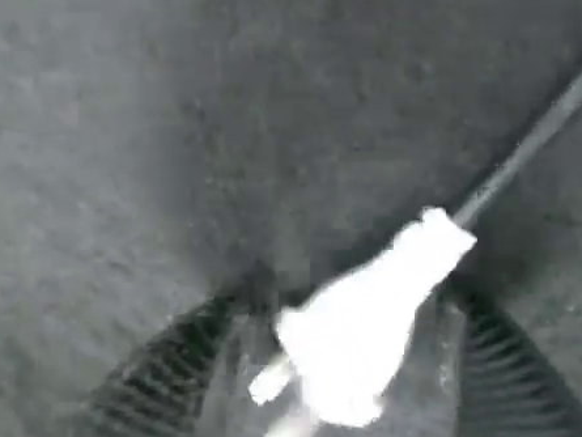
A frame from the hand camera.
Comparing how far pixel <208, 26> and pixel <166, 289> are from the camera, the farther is pixel <166, 289>.
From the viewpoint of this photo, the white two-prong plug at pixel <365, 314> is 0.11 m away.
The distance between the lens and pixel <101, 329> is 0.13 m.
